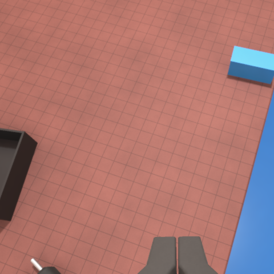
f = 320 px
I'd like to know how much farther the spot at x=167, y=3 is than the spot at x=39, y=245 from where the camera is.
Answer:
approximately 4.1 inches
I need to know which is nearer the camera, the block at x=253, y=65 or the spot at x=133, y=36.
Answer:
the block at x=253, y=65
Roughly how far is the spot at x=167, y=3 from the spot at x=245, y=84 in the actual scene?
Answer:
approximately 6.6 inches
Distance from camera to the spot at x=120, y=109: does it exceed 10 inches?
Answer:
yes
Guess how far the spot at x=174, y=43 is from the lens.
Answer:
approximately 16.5 inches
If you stretched a string from the spot at x=120, y=109 straight to the block at x=253, y=65, how long would it be?
Answer:
approximately 6.5 inches
I want to know how far the spot at x=245, y=84 is from the camera.
Answer:
approximately 15.1 inches
Report the point-to-point distance between the spot at x=133, y=36 and the spot at x=39, y=245.
Answer:
approximately 10.9 inches
